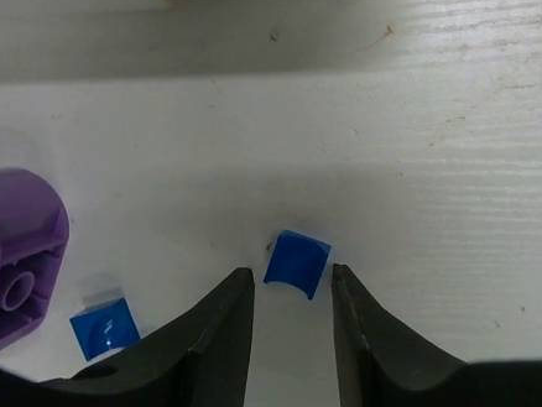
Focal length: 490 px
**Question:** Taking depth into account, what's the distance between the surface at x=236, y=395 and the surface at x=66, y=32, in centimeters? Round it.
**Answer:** roughly 12 cm

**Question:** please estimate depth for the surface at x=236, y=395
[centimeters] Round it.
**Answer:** roughly 11 cm

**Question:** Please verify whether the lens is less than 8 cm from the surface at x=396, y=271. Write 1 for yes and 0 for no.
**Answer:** 0

